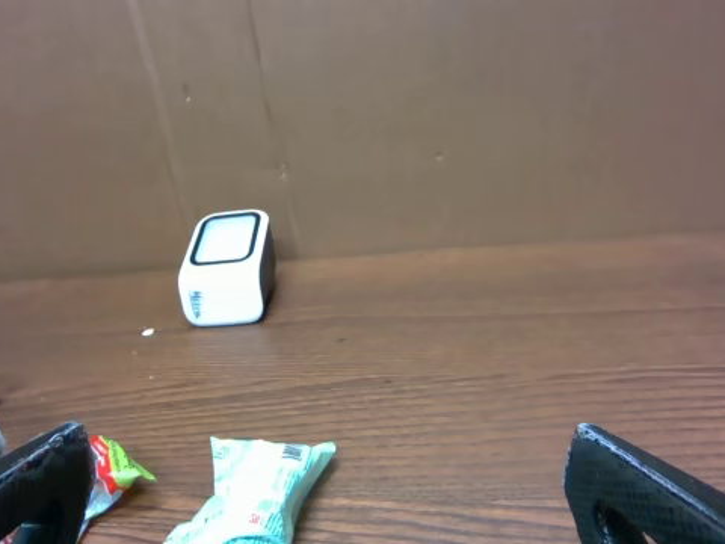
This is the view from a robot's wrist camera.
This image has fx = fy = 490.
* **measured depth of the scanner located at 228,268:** 0.502 metres.
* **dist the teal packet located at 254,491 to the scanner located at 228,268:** 0.274 metres.
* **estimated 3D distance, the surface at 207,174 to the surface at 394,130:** 0.245 metres.
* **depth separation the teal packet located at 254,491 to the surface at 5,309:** 0.353 metres.
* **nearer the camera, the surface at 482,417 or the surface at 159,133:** The surface at 482,417.
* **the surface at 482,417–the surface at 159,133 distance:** 0.506 metres.
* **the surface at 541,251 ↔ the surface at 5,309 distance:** 0.699 metres.
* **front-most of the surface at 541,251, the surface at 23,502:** The surface at 23,502.
